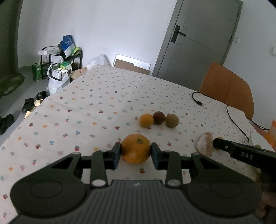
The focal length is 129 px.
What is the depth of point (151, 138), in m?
0.211
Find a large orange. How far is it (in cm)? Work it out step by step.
Location: (135, 148)
Edge pixels: (135, 133), (135, 164)
Size in pixels = 164 − 133 = 31 px
Real size ≈ 3.6 cm
Depth = focal length × real size / size in pixels = 129 × 3.6 / 31 = 15.0 cm
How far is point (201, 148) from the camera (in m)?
0.201
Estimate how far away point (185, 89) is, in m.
0.461
